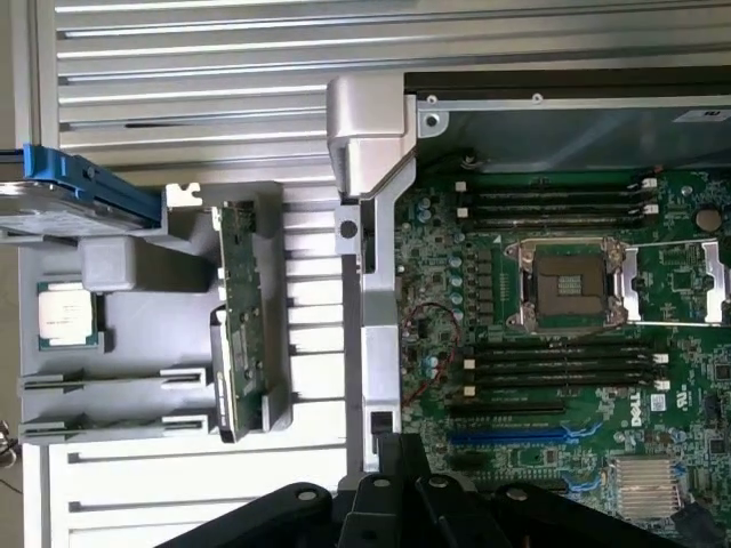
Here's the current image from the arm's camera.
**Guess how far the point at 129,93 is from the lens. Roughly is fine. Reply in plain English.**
Maybe 15 inches.

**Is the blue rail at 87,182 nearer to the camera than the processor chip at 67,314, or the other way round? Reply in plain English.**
Closer: the blue rail

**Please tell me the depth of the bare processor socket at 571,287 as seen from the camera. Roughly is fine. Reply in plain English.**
14 inches, roughly.

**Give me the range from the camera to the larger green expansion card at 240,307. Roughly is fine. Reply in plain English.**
Looks like 12 inches.

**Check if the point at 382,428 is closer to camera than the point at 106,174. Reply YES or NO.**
YES

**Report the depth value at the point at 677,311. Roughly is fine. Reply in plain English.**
Depth: 14 inches.

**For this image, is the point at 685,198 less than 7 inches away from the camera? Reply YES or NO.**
NO

